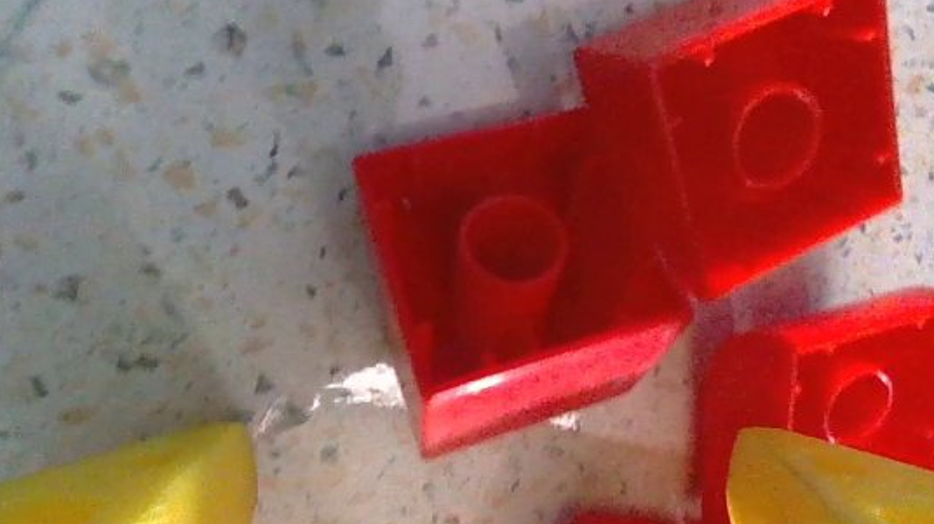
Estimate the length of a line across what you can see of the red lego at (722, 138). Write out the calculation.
Real span ≈ 3.5 cm
Edges: (621, 182), (890, 66)
Span in pixels = √((890 − 621)² + (182 − 66)²) = 293 px
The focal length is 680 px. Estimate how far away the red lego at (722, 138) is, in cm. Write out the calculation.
Depth = focal length × real span / span in pixels = 680 × 3.5 / 293 = 8.1 cm
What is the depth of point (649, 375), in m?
0.11
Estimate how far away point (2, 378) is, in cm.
8.3
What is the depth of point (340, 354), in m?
0.10
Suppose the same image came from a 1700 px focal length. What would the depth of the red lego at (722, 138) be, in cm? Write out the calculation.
Depth = focal length × real span / span in pixels = 1700 × 3.5 / 293 = 20.3 cm
